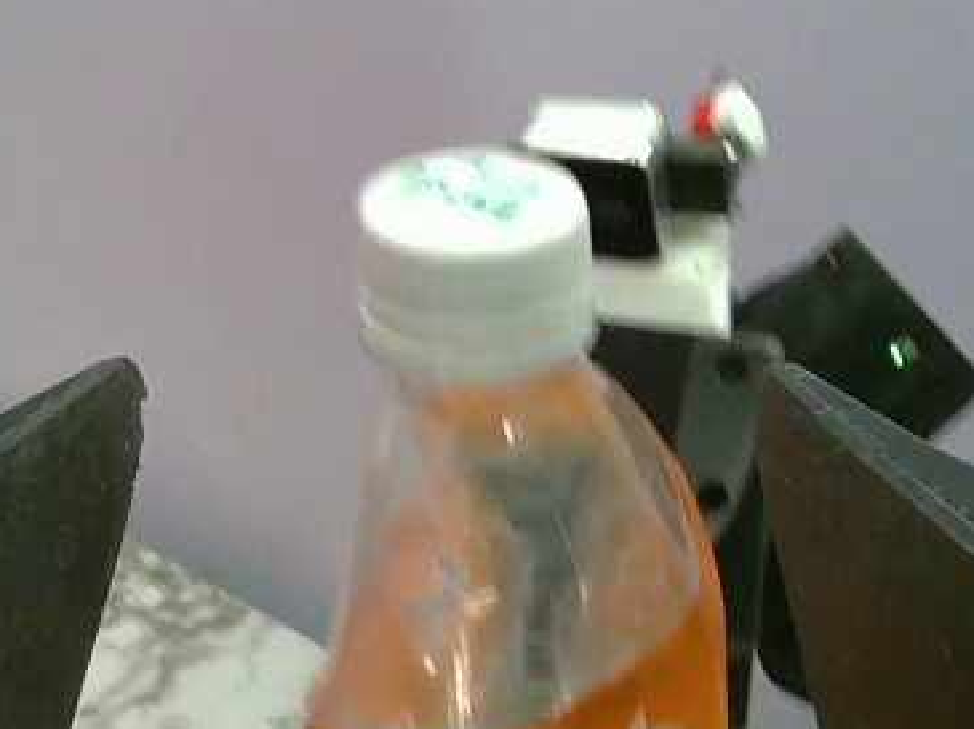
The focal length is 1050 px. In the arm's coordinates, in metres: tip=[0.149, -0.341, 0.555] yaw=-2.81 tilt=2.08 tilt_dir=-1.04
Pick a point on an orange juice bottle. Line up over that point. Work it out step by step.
Orange juice bottle: at (519, 716)
Where the gripper would land: (447, 388)
Gap right in the image ≈ 0.025 m
Gap up in the image ≈ -0.013 m
Image right, in the arm's axes = (cos(yaw), sin(yaw)) = (cos(-2.81), sin(-2.81)) = (-0.946, -0.326)
Image up, in the arm's axes = (-sin(yaw), cos(yaw)) = (0.326, -0.946)
Move = gap right × image right + gap up × image up = 0.025 × (-0.946, -0.326) + (-0.013) × (0.326, -0.946) = (-0.028, 0.004) m
Target = tip + move = (0.149, -0.341) + (-0.028, 0.004) = (0.121, -0.337) m
Length of the move = √((-0.028)² + 0.004²) = 0.028 m
Already lined up (within 0.02 m)? 0.028 ≥ 0.02, so no
